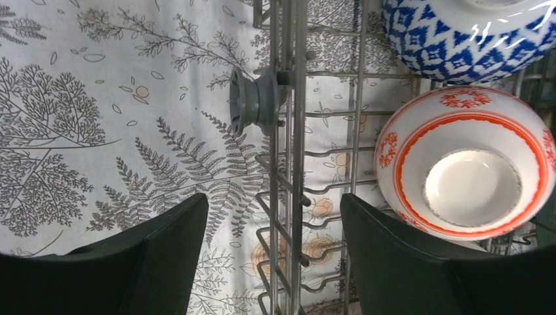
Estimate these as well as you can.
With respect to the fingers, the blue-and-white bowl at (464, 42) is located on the right.
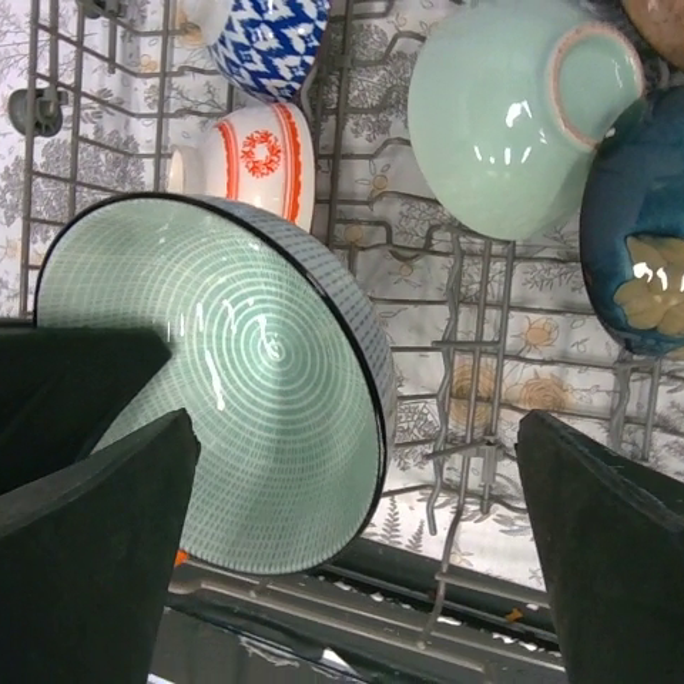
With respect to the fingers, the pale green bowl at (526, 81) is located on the right.
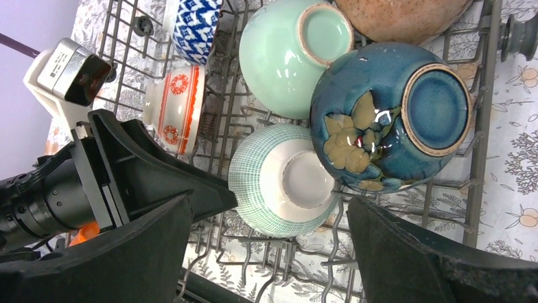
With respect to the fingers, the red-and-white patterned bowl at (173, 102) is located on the left.
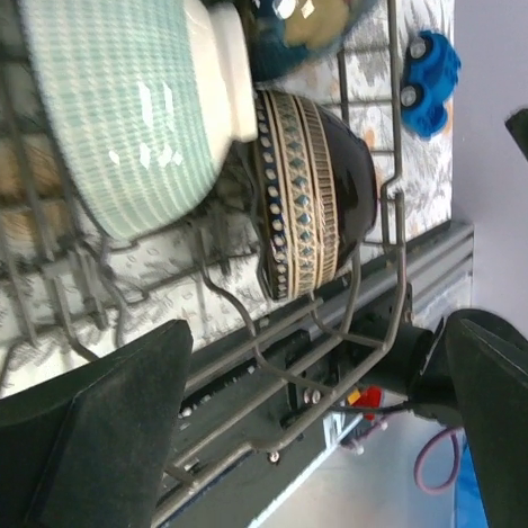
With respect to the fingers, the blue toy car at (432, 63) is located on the right.
